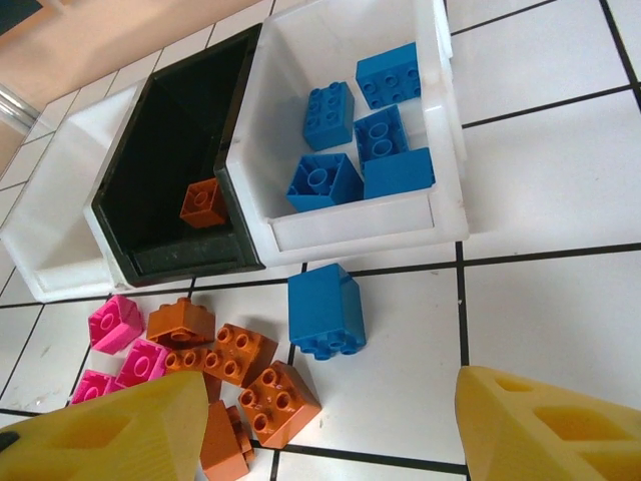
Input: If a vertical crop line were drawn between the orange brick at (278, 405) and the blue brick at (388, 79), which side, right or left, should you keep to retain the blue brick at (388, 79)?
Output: right
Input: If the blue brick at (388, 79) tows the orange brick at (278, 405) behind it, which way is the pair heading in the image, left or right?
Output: right
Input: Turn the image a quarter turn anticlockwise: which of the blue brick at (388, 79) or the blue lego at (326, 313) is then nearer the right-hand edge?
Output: the blue lego
